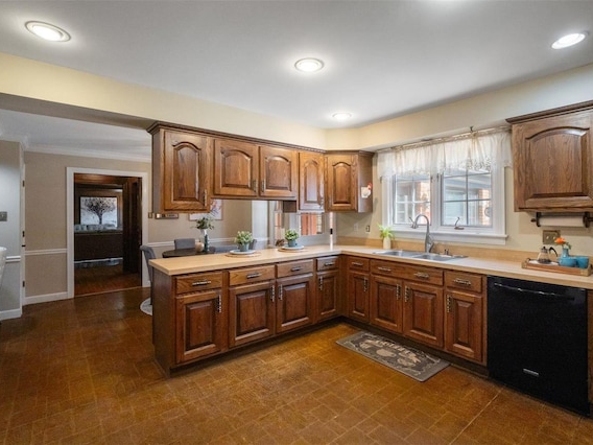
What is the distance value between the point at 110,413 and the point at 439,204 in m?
3.49

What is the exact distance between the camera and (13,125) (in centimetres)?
371

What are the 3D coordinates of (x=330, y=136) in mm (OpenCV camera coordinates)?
(445, -1118, 4014)

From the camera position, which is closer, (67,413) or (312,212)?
(67,413)

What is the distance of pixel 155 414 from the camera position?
2.08 metres

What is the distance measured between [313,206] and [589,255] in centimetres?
259

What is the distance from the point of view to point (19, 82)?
87.2 inches

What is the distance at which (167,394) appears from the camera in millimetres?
2313

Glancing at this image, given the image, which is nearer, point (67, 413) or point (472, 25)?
point (472, 25)

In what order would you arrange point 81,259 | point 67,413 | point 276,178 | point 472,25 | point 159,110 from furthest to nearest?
point 81,259
point 276,178
point 159,110
point 67,413
point 472,25

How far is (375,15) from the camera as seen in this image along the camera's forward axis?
1706 millimetres

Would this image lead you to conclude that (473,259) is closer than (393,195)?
Yes

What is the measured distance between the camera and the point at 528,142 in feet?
8.18

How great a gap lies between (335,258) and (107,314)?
315 centimetres

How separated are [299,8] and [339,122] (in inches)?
83.6

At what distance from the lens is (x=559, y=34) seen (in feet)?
6.13

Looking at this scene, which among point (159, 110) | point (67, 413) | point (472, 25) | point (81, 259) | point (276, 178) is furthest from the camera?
point (81, 259)

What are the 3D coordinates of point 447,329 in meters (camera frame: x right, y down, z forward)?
(1.32, 0.93, 2.68)

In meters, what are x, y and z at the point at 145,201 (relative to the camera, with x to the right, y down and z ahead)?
(-2.77, -0.39, 5.78)

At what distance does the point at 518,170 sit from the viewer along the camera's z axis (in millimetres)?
2541

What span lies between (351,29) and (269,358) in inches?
105

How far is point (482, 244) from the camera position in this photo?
3049 mm

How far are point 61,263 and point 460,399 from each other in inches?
222
